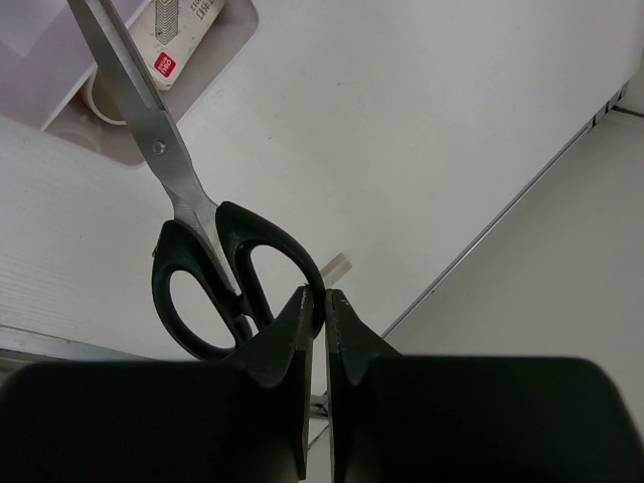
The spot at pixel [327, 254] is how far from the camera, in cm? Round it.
42 centimetres.
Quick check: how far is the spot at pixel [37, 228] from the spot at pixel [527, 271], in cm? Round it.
66 centimetres.
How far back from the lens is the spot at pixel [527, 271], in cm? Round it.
65 centimetres.
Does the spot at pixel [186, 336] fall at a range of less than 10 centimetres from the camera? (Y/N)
N.
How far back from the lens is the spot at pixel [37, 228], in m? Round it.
0.24 metres.
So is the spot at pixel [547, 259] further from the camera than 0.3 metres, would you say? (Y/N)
Y.
